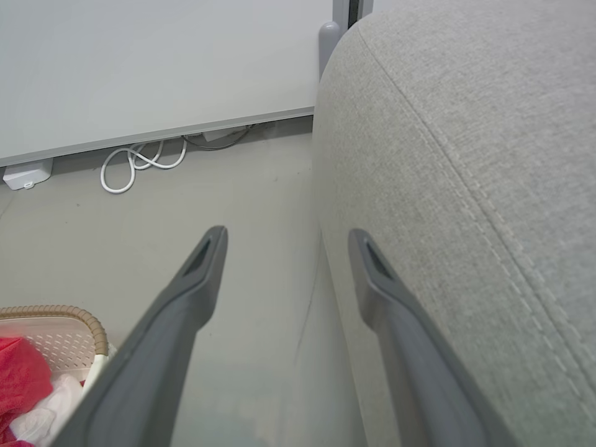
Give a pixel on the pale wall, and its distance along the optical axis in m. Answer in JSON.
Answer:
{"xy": [81, 63], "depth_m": 0.513}

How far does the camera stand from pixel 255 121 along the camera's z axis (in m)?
0.666

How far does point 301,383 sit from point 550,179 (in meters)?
0.370

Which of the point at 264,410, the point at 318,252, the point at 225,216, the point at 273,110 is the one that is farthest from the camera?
the point at 273,110

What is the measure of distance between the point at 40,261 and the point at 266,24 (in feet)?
1.958

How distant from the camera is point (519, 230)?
117 mm

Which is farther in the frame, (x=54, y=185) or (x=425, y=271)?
(x=54, y=185)

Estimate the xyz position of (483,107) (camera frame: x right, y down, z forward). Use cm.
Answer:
(9.5, -5.9, 15.5)

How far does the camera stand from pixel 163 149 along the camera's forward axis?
0.723 metres

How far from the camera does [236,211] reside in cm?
59.1

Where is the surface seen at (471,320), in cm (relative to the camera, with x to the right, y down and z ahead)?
(6.8, 3.8, 11.9)

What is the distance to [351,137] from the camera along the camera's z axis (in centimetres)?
23.1

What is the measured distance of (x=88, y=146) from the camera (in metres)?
0.637

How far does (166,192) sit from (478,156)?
2.019 ft

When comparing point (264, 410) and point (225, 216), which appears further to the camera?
point (225, 216)

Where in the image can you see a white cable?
[140,165]

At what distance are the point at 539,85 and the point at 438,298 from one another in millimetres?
121

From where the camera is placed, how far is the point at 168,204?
0.611 m

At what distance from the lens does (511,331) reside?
10.7cm
